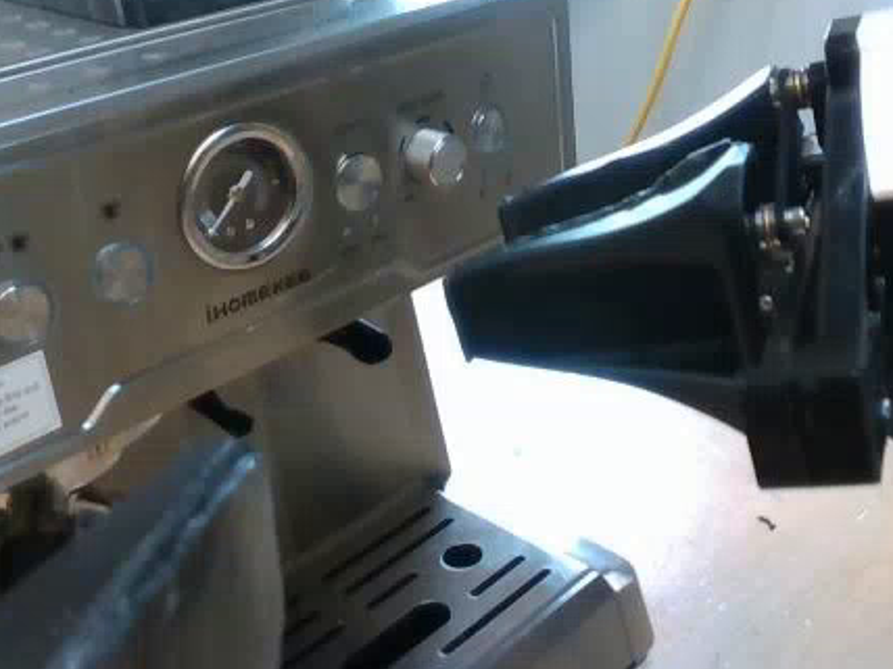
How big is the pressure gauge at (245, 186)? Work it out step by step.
Physical span ≈ 4.5 cm
Endpoints: (245, 124), (245, 267)
Span in pixels = 267 − 124 = 143 px
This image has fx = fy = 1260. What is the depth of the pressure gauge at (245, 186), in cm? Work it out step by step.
Depth = focal length × physical span ÷ span in pixels = 1260 × 4.5 ÷ 143 = 39.7 cm
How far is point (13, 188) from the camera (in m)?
0.33
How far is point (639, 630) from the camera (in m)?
0.57
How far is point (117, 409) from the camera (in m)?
0.36
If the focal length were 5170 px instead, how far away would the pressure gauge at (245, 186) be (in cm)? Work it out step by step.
Depth = focal length × physical span ÷ span in pixels = 5170 × 4.5 ÷ 143 = 162.7 cm
